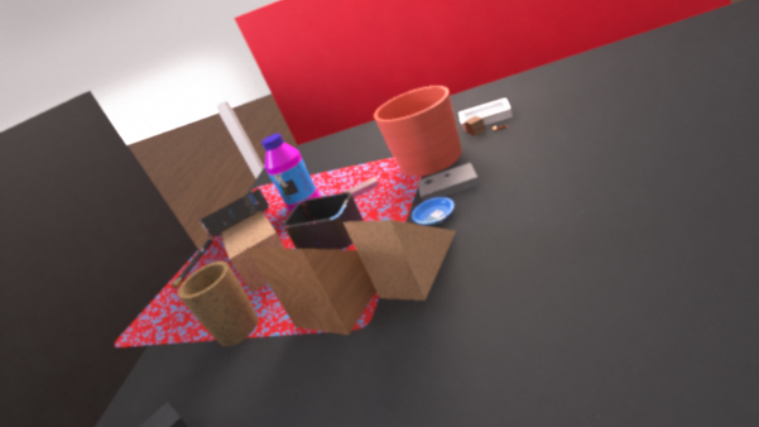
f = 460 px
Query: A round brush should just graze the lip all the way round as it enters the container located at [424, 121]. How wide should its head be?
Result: about 10.8 cm
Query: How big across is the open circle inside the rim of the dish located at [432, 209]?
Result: about 4.7 cm
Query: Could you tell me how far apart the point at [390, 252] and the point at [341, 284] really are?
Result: about 5.8 cm
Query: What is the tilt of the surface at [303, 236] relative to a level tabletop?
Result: about 90 degrees
